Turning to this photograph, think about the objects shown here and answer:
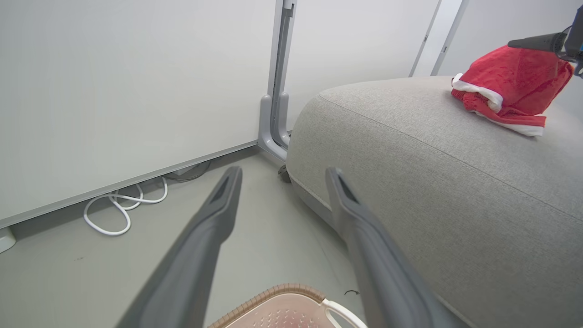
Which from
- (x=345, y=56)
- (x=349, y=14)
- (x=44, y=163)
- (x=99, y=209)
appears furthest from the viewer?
(x=345, y=56)

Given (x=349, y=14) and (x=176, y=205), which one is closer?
(x=176, y=205)

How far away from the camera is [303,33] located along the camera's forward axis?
0.706 meters

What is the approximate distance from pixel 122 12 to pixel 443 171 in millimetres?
610

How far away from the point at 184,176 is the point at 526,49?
0.827 metres

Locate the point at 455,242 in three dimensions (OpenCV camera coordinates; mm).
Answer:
(237, 123, 315)

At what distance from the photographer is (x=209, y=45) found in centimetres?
52.6

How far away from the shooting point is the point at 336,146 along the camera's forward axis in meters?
0.445

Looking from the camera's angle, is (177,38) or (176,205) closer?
(177,38)

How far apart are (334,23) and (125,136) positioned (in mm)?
735

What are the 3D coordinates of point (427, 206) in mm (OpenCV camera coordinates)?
(207, 74, 336)

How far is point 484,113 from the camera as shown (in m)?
0.375

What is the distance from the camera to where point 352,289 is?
0.477 meters

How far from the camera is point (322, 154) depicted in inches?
18.82

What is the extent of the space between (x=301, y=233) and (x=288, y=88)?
489mm

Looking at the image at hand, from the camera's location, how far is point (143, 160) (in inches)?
21.57

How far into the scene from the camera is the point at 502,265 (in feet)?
0.907

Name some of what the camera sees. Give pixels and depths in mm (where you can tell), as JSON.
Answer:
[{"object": "seat", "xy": [433, 182], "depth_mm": 327}, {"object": "white cable", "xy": [114, 214]}]
